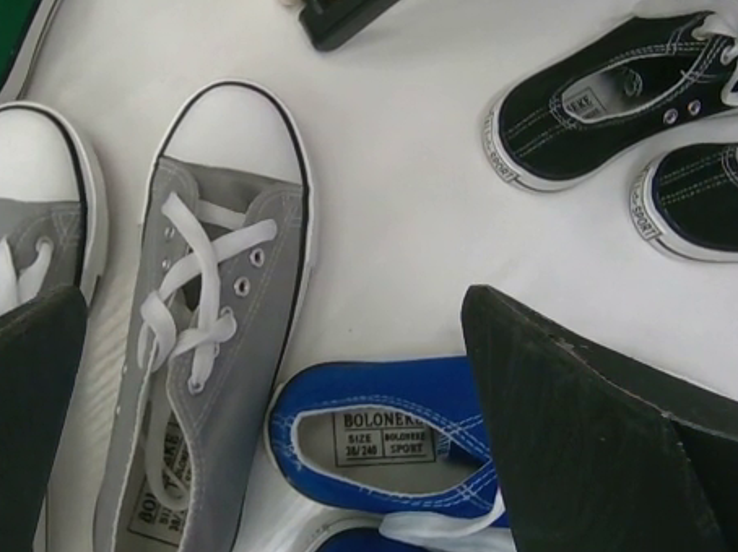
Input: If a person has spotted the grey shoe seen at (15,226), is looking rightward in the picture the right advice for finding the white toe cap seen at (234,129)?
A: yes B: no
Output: A
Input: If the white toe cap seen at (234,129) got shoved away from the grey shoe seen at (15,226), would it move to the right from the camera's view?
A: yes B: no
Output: A
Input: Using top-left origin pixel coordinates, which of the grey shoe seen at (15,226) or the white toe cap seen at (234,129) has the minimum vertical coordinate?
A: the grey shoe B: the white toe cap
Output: B
